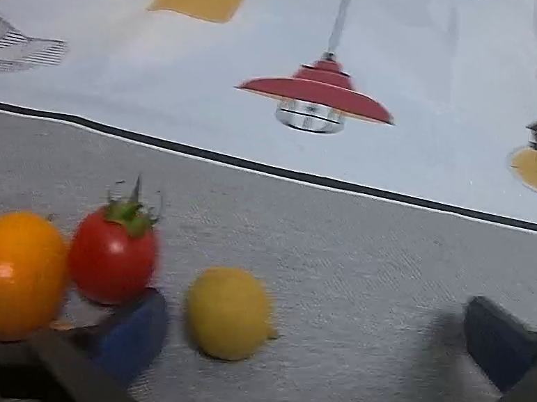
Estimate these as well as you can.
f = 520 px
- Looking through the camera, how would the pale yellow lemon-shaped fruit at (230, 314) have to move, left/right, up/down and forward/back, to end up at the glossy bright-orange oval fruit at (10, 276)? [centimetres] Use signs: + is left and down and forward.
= +6.2, -1.0, -1.1
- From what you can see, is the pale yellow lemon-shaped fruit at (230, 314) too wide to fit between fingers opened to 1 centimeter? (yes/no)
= Yes.
